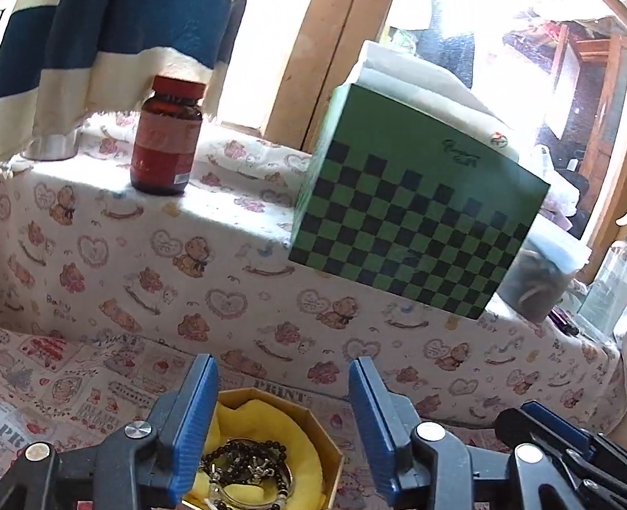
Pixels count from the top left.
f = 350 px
I'd like the distance from the camera to the spot at (435, 162). Use a full sentence. -> The z-distance from the camera to the spot at (435, 162) is 22.3 centimeters.
How far into the scene is the spot at (245, 149), counting from the camera? Use a full sentence. -> In this image, the depth of the spot at (245, 149) is roughly 36.0 centimeters.
Depth to the spot at (400, 217), please. Use a full sentence. -> From the lens, the spot at (400, 217) is about 24.0 centimeters away.
Can you tell how far the spot at (67, 199) is from the camera? Use a full sentence. -> Relative to the camera, the spot at (67, 199) sits at a depth of 25.1 centimeters.
How far is the spot at (67, 199) to the spot at (294, 237)? Reply in plain English. -> Straight-line distance, the spot at (67, 199) to the spot at (294, 237): 20.6 centimeters.
From where this photo was taken, how far away is the spot at (580, 294)? Use a full sentence. -> The photo places the spot at (580, 294) at a depth of 44.2 centimeters.
I want to know how far the spot at (470, 2) is from the camera. Use a full sentence. -> The depth at the spot at (470, 2) is 63.4 centimeters.
